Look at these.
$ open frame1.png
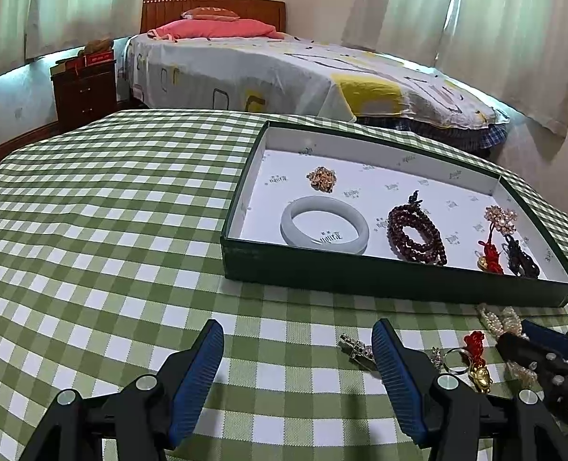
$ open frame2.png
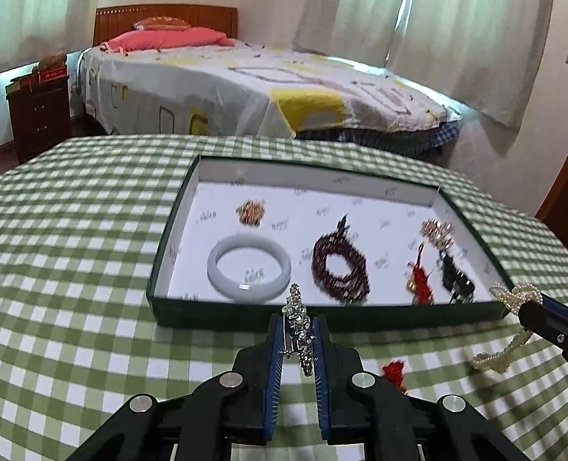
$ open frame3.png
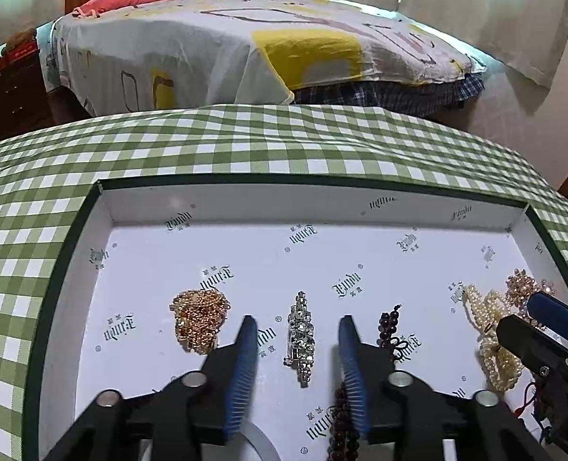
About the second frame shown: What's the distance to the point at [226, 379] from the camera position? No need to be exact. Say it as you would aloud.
Seven centimetres
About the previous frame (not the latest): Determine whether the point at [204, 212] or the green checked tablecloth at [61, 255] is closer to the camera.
The green checked tablecloth at [61, 255]
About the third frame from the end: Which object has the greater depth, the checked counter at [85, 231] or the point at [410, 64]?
The point at [410, 64]
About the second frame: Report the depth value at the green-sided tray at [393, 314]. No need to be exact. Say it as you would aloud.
Nineteen centimetres
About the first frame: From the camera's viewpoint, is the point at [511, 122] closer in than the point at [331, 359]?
No
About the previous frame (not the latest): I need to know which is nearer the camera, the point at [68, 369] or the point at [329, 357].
The point at [329, 357]
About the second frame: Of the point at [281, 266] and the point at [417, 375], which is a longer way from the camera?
The point at [281, 266]
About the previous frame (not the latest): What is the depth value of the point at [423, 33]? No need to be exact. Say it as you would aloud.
One hundred twenty-nine centimetres
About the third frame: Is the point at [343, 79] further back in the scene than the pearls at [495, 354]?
Yes
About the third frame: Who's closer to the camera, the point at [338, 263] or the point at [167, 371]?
The point at [167, 371]
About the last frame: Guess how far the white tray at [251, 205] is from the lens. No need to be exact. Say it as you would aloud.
Seventeen centimetres
